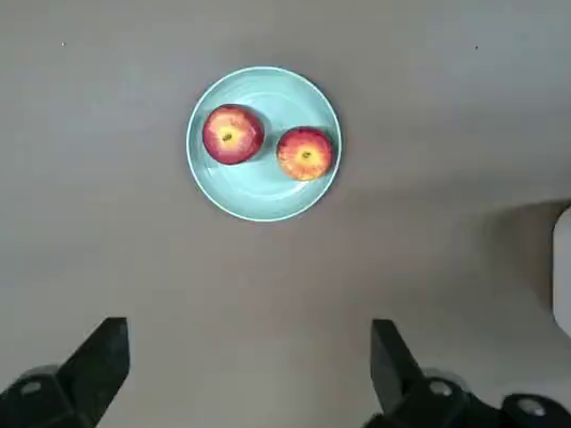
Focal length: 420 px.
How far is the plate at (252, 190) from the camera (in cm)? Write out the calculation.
Real size ~ 20.1 cm
Edges: (186, 143), (341, 143)
Apparent size = 341 - 186 = 155 px
Depth = focal length * real size / apparent size = 420 * 20.1 / 155 = 54.5 cm
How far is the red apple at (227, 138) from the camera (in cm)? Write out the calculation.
Real size ~ 7.2 cm
Edges: (210, 155), (253, 113)
Apparent size = sqrt((253 - 210)**2 + (155 - 113)**2) = 60 px
Depth = focal length * real size / apparent size = 420 * 7.2 / 60 = 50.4 cm
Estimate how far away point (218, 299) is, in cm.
60.5
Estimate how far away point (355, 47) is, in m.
0.531
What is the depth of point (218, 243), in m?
0.589
